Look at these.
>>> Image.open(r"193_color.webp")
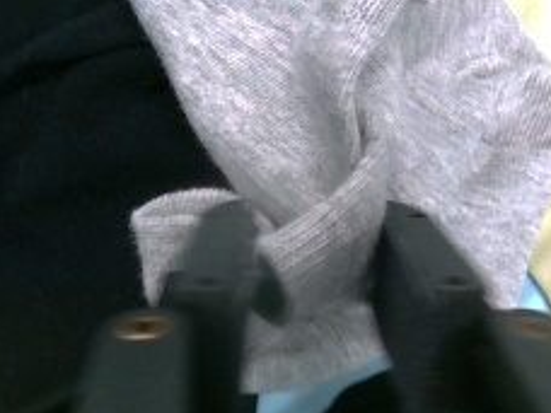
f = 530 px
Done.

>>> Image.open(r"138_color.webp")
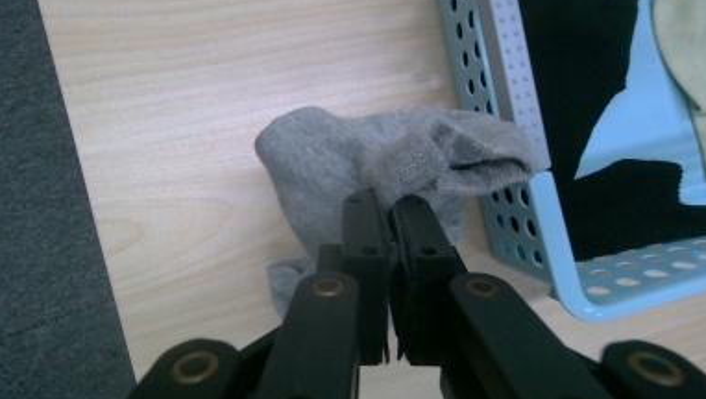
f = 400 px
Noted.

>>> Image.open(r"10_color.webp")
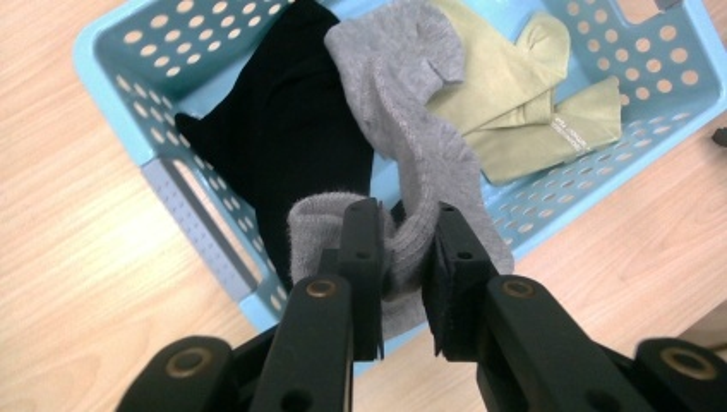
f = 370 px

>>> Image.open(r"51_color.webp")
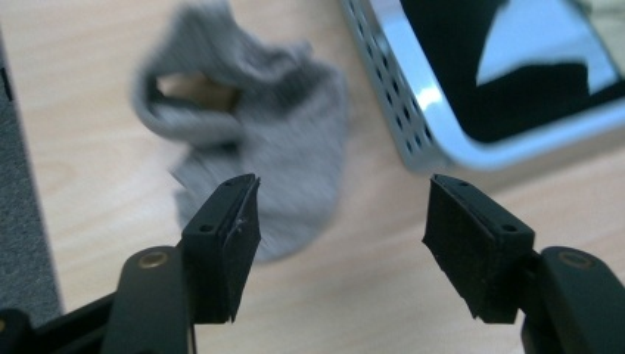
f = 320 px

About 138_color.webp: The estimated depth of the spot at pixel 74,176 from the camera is 795 millimeters.
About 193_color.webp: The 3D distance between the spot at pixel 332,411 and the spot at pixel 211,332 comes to 77 millimeters.
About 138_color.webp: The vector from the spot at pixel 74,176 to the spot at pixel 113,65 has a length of 735 millimeters.
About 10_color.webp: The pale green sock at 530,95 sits 261 millimeters from the camera.
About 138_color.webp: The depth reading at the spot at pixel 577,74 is 237 millimeters.
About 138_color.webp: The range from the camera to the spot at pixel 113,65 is 206 millimeters.
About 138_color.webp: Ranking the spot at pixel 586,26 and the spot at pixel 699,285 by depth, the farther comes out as the spot at pixel 586,26.
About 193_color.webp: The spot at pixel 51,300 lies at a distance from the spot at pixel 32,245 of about 14 millimeters.
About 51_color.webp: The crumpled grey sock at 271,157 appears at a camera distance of 194 millimeters.
